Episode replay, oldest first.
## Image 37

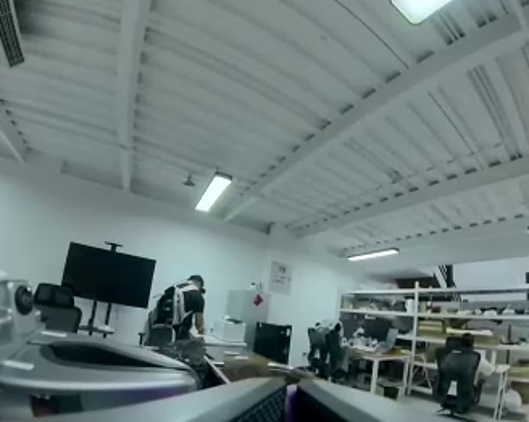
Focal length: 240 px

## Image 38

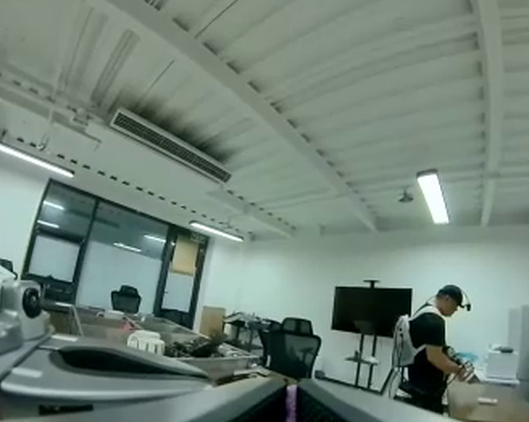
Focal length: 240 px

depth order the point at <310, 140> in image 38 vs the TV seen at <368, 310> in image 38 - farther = the TV seen at <368, 310> in image 38
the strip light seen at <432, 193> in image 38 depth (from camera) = 2.12 m
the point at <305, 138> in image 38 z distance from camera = 2.51 m
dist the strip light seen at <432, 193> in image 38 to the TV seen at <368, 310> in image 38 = 1.99 m
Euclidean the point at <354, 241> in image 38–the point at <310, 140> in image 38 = 2.22 m
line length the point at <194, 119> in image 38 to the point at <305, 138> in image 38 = 1.17 m
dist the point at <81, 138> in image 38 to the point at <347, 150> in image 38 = 3.06 m
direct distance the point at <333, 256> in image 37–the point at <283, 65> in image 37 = 4.13 m
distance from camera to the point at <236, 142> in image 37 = 2.55 m
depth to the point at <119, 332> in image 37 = 3.03 m
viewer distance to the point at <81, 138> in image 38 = 2.61 m
